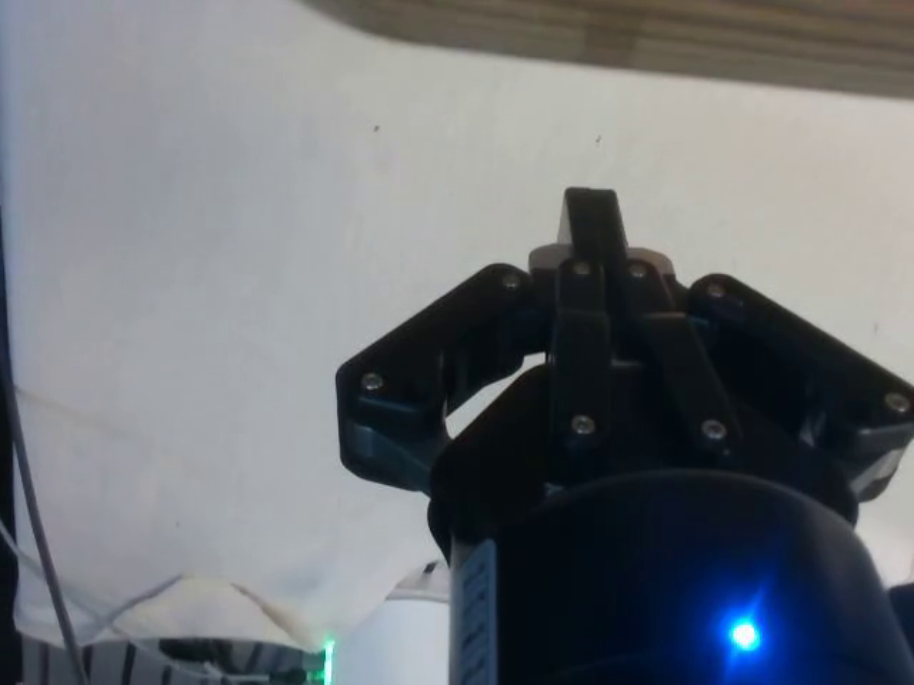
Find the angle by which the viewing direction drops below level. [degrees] 44 deg
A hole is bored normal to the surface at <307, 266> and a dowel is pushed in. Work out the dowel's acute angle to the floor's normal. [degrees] 1 deg
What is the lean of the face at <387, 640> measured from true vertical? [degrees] 71 deg
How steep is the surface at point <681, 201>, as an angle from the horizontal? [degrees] 0 deg
